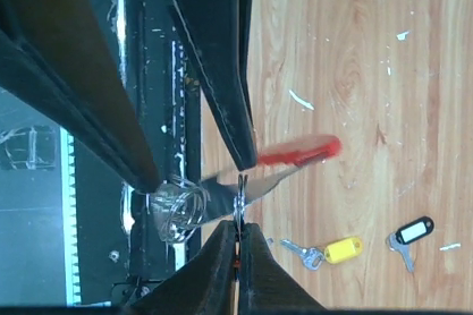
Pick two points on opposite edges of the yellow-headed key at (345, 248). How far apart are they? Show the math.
Actual span ≈ 4.8 cm
Endpoints: (324, 256), (362, 243)
Apparent span = √((362 - 324)² + (256 - 243)²) = 40 px
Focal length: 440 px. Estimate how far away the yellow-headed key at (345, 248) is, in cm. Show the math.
Distance from the camera = focal length · actual span / apparent span = 440 · 4.8 / 40 = 52.8 cm
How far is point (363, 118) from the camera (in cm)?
50.0
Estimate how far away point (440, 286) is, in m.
0.526
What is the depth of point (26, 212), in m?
0.470
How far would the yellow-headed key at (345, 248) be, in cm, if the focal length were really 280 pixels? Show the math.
Distance from the camera = focal length · actual span / apparent span = 280 · 4.8 / 40 = 33.6 cm
